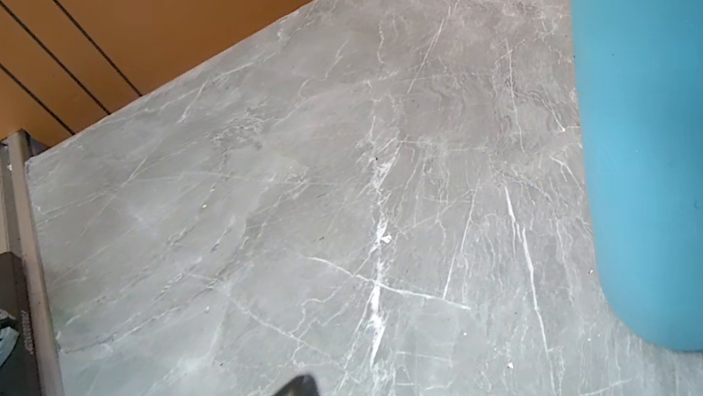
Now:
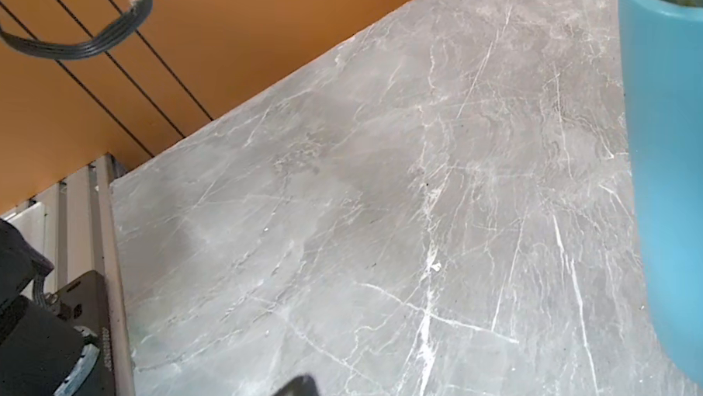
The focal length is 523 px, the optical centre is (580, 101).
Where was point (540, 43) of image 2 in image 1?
[493, 19]
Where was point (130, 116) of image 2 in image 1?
[46, 90]
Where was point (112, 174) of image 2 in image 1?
[28, 152]
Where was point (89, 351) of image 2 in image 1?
[7, 334]
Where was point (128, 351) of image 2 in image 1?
[51, 333]
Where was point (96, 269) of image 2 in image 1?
[12, 251]
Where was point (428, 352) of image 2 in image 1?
[379, 322]
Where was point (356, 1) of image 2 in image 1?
out of view
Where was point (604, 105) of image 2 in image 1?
[555, 81]
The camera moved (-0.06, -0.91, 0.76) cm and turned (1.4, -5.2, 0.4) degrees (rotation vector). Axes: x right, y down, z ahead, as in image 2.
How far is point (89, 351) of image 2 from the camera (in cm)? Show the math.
In image 1: (7, 334)
Lens distortion: small, but non-square pixels can throw off triangulation
Depth ~ 37.9 cm
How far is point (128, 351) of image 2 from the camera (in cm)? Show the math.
In image 1: (51, 333)
Lens distortion: small, but non-square pixels can throw off triangulation
Depth ~ 39.3 cm
